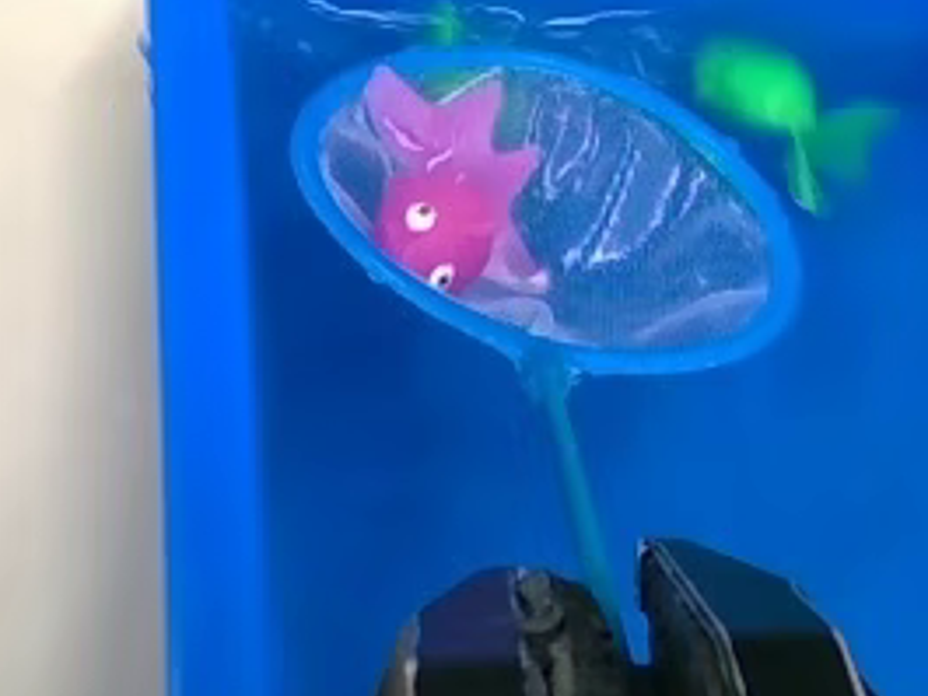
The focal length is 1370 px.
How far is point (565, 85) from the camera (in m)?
0.203
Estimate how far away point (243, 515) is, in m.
0.140
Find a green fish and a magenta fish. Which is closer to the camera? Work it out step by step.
Green fish: pixel (754, 82), depth ≈ 24.5 cm
Magenta fish: pixel (449, 187), depth ≈ 19.5 cm
Compare the depths: 19.5 < 24.5
Closer: magenta fish
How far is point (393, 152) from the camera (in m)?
0.192
